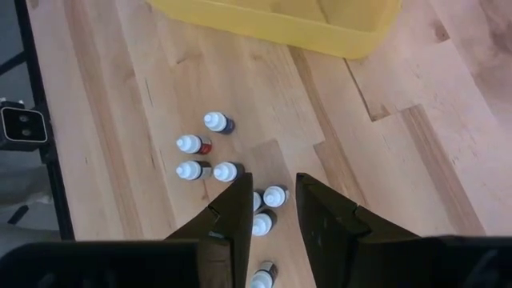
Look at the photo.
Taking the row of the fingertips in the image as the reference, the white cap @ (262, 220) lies below it.
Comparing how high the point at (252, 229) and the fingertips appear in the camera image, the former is lower.
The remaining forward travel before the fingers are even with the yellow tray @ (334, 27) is 11.1 cm.
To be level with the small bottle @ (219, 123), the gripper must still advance 13.4 cm.
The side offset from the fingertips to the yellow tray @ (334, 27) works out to 4.8 cm to the right.
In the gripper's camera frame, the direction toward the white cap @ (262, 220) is down.
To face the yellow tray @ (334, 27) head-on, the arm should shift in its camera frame up.
